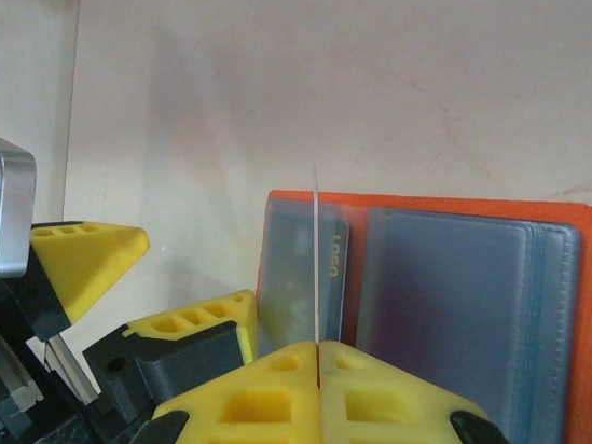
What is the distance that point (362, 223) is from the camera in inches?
5.62

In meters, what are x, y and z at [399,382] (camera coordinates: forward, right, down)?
(0.073, 0.018, 0.028)

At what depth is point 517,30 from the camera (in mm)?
116

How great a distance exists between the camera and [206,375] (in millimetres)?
152

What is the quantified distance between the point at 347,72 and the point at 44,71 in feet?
1.981

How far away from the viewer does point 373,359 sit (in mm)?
82

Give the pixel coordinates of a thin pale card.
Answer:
[315,267]

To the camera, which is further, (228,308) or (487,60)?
(228,308)

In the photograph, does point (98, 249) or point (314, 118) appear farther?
point (98, 249)

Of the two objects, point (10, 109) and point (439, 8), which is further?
point (10, 109)

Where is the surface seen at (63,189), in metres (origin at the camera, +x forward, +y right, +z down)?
(0.638, -0.345, -0.049)

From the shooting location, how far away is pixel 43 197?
0.626m

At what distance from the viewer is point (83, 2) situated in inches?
22.45

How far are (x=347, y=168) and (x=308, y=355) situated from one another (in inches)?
3.80

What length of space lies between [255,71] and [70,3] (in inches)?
22.03

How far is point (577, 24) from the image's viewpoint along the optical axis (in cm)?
10.3

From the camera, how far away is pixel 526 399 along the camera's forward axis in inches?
4.00

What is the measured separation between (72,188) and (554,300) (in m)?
0.584
